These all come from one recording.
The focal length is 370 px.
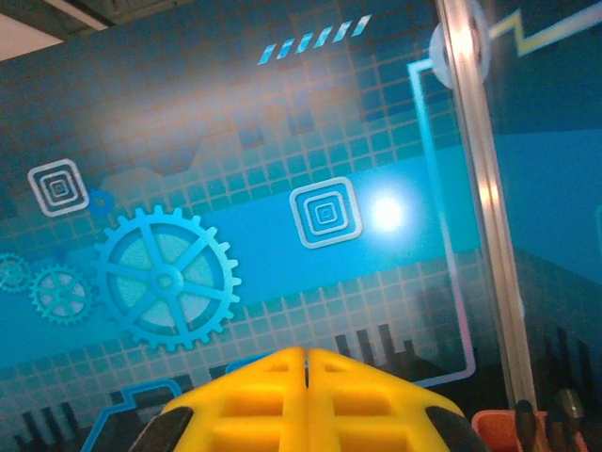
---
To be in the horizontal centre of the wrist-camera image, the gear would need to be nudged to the right.
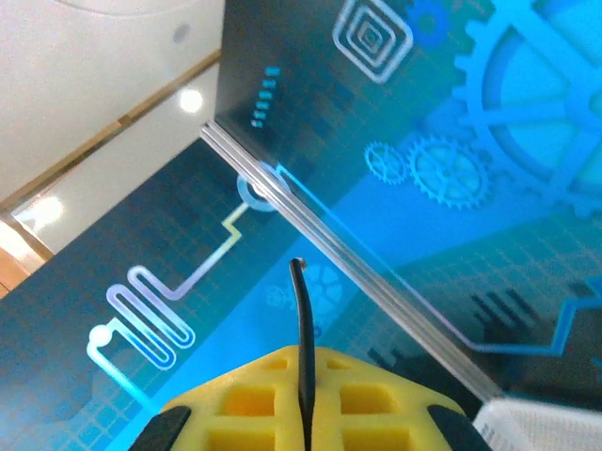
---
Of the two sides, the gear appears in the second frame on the right.
